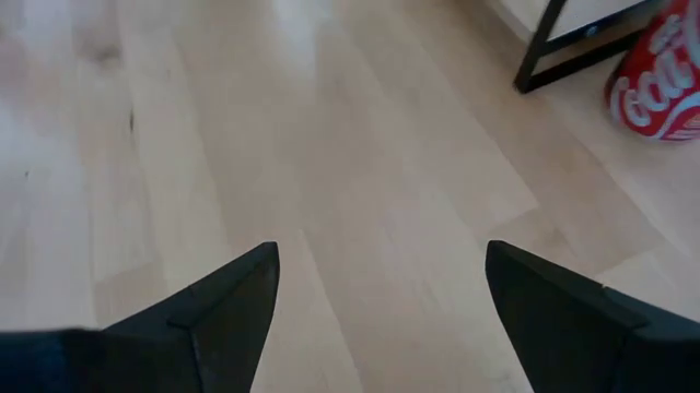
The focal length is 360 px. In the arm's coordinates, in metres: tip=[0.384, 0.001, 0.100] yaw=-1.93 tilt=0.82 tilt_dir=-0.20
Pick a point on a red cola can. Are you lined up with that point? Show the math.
Red cola can: pixel (662, 81)
Spot straight below the gripper: (398, 306)
Gap right in the image ~ 0.151 m
Gap up in the image ~ 0.108 m
Image right, in the arm's axes = (cos(yaw), sin(yaw)) = (cos(-1.93), sin(-1.93)) = (-0.352, -0.936)
Image up, in the arm's axes = (-sin(yaw), cos(yaw)) = (0.936, -0.352)
Move = gap right * image right + gap up * image up = 0.151 * (-0.352, -0.936) + 0.108 * (0.936, -0.352) = (0.048, -0.179) m
Target = tip + move = (0.384, 0.001) + (0.048, -0.179) = (0.432, -0.178) m
Length of the move = sqrt(0.048**2 + (-0.179)**2) = 0.185 m
Lined up (within 0.02 m)? 0.185 >= 0.02, so no
